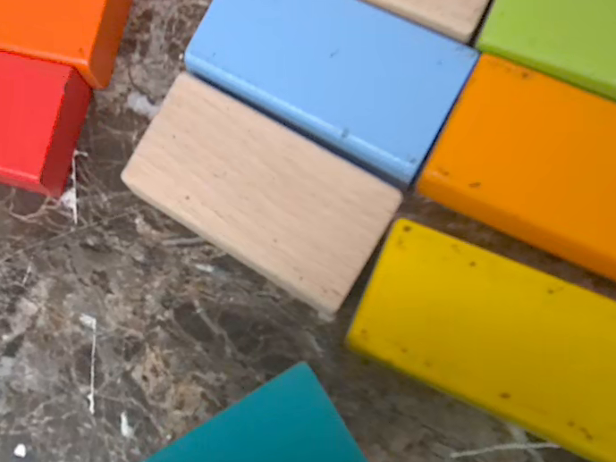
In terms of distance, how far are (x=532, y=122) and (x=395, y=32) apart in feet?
0.11

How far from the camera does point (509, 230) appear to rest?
0.484 feet

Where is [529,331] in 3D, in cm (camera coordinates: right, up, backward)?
(4.3, -2.0, -13.6)

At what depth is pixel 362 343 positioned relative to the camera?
135 mm

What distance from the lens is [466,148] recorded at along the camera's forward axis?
5.65 inches

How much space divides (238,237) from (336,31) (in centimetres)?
5.0

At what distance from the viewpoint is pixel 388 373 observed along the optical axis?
0.484 ft

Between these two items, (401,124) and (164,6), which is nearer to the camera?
(401,124)

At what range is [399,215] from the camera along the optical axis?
15.6 centimetres

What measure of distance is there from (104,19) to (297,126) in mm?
56

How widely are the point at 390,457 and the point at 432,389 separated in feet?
0.06

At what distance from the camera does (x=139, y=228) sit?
153 mm

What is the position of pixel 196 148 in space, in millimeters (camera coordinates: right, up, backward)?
(-27, 18, -142)

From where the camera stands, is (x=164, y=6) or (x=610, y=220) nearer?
(x=610, y=220)

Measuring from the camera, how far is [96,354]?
0.480 ft

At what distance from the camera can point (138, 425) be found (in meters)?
0.14
